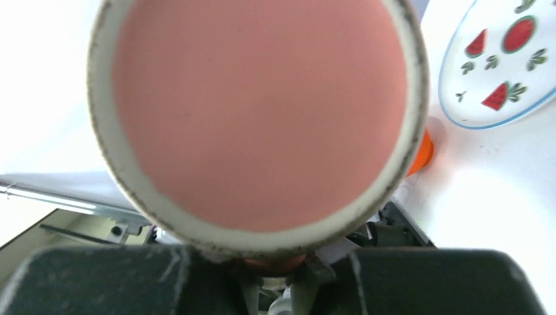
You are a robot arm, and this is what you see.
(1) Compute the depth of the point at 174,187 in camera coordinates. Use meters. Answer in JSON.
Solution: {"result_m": 0.063}
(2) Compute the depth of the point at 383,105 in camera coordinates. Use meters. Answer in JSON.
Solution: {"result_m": 0.065}
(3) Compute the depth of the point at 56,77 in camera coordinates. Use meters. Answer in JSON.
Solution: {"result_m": 0.610}
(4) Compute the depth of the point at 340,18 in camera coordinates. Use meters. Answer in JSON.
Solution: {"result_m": 0.064}
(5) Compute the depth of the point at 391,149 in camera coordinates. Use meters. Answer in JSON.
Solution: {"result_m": 0.066}
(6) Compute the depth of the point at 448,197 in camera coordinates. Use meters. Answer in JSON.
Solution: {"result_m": 0.377}
